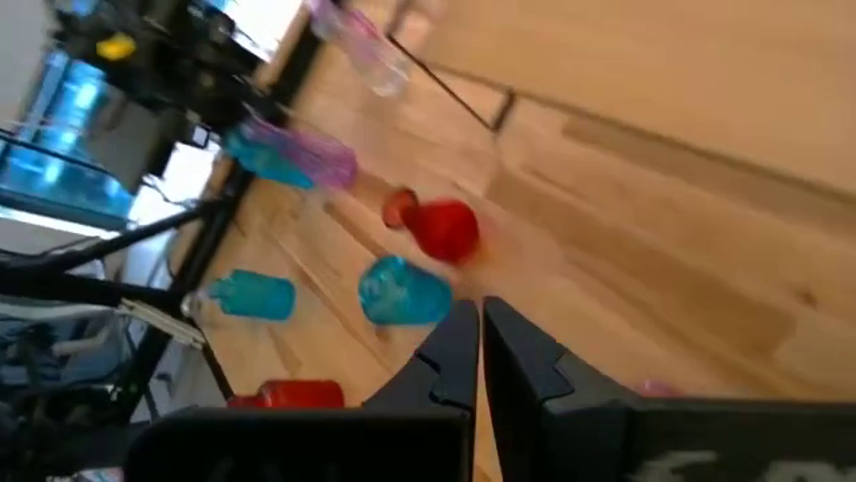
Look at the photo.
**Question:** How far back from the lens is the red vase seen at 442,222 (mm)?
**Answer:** about 441 mm

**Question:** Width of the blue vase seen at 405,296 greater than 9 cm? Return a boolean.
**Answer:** false

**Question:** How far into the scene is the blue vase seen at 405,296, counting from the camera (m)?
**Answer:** about 0.411 m

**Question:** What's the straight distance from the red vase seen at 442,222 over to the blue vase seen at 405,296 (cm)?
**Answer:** about 8.4 cm

